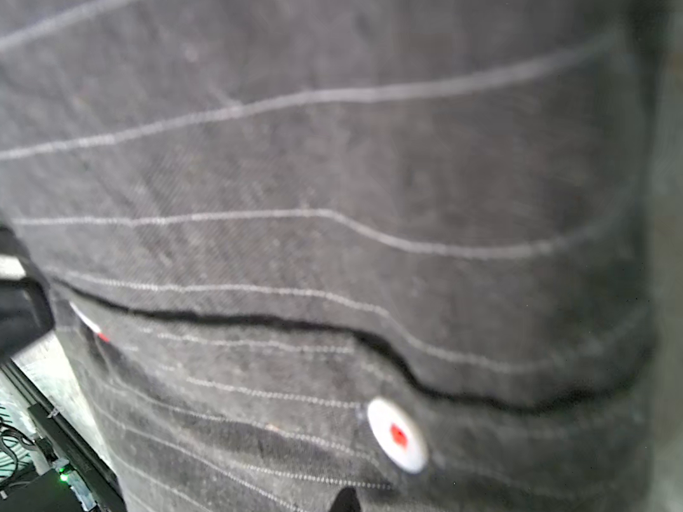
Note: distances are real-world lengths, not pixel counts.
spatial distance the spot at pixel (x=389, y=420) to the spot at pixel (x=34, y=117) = 0.088 metres
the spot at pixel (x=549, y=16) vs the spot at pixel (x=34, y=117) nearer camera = the spot at pixel (x=549, y=16)
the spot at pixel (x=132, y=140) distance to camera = 0.077 metres
